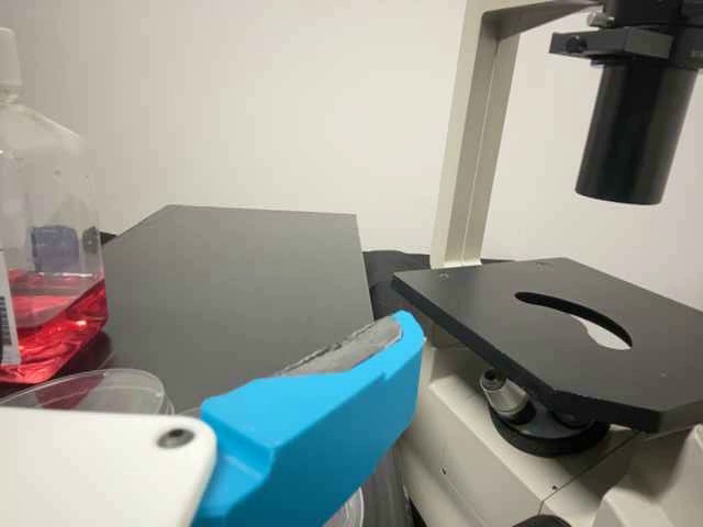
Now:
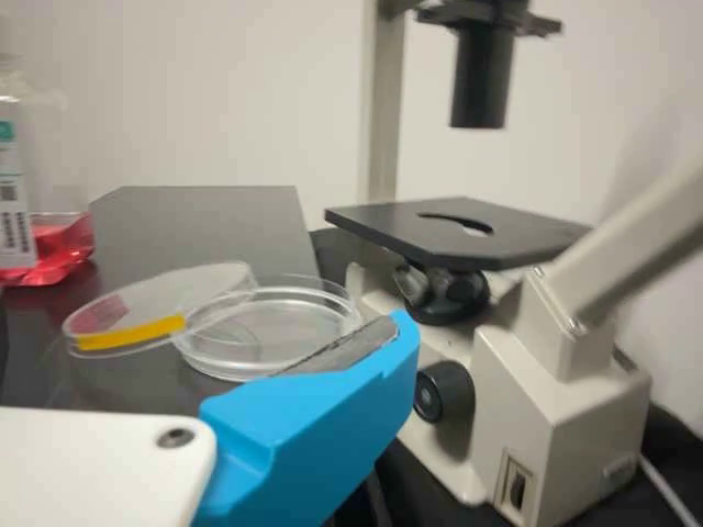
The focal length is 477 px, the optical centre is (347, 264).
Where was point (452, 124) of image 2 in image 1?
[582, 190]
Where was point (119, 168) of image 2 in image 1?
[173, 171]
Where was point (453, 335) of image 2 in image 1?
[559, 476]
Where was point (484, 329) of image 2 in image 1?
[618, 496]
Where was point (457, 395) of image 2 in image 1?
out of view
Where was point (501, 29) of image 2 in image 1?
[676, 70]
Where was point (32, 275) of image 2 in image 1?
[20, 365]
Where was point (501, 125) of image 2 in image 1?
[657, 201]
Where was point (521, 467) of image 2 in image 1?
out of view
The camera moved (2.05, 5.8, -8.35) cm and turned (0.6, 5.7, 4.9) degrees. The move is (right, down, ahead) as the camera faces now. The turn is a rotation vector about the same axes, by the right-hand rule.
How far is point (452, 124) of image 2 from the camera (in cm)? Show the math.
In image 1: (582, 190)
Lens distortion: small
Without the rotation = (582, 190) rotated by (-0.6, -5.7, -4.9) degrees = (519, 181)
Parallax in x = 519 − 452 = 67 px
Pixels from centre = 519 − 347 = 172 px
Depth = (focal length × move right − pixels from centre × move ahead) ÷ parallax = (477 × 2.05 − 172 × (-8.35)) ÷ 67 = (977.85 − (-1436.2)) ÷ 67 = 2414.05 ÷ 67 = 36.0 cm
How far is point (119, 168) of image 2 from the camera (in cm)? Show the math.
In image 1: (173, 171)
Lens distortion: small
Without the rotation = (173, 171) rotated by (-0.6, -5.7, -4.9) degrees = (110, 190)
Parallax in y = 190 − 168 = 22 px
Pixels from centre = 190 − 264 = -74 px
Depth = (focal length × move down − pixels from centre × move ahead) ÷ parallax = (477 × 5.8 − (-74) × (-8.35)) ÷ 22 = (2766.6 − 617.9) ÷ 22 = 2148.7 ÷ 22 = 97.7 cm
